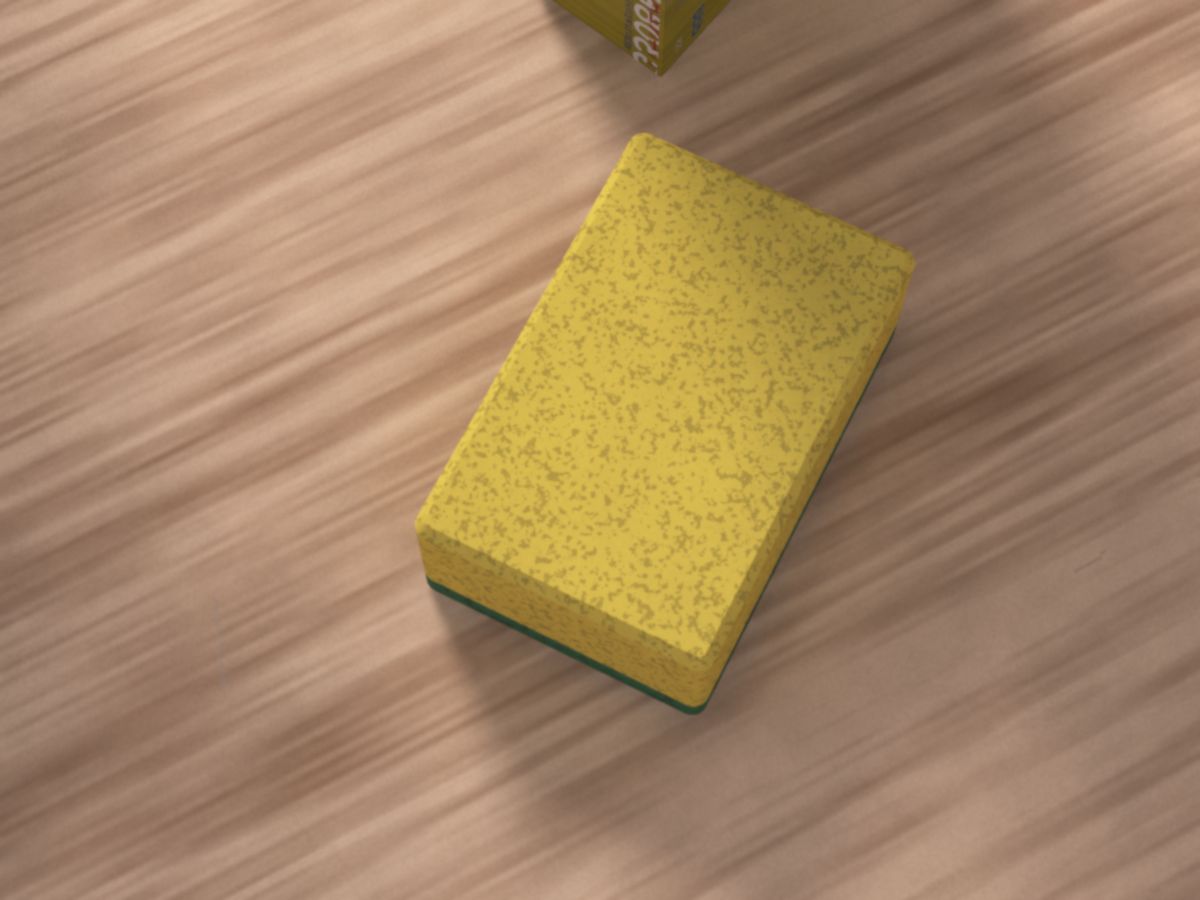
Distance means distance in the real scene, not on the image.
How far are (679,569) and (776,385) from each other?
1.66 inches

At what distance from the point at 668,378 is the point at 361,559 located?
0.250 ft

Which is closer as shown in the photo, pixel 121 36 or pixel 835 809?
pixel 835 809

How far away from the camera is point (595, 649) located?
1.517 feet

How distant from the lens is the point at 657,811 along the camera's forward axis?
46.7cm

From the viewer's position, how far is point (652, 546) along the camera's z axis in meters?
0.448

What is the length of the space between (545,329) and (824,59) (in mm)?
108

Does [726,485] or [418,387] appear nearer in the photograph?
[726,485]

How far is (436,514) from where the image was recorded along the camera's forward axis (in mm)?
450

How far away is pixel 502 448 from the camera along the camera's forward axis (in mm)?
455

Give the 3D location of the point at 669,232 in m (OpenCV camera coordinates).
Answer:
(0.014, -0.043, 0.472)

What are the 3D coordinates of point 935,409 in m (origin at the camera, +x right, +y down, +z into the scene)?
(0.070, -0.009, 0.497)

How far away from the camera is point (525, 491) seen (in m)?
0.452

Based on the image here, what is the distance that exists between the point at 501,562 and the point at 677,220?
3.12 inches

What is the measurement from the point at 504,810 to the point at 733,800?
4.5 centimetres

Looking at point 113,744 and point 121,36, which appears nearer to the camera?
point 113,744

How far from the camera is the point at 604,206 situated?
0.474 m

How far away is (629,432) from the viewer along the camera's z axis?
0.456 m

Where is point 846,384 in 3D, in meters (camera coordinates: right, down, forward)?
(0.048, -0.013, 0.461)

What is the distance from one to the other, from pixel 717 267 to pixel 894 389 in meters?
0.054

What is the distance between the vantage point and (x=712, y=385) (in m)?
0.460
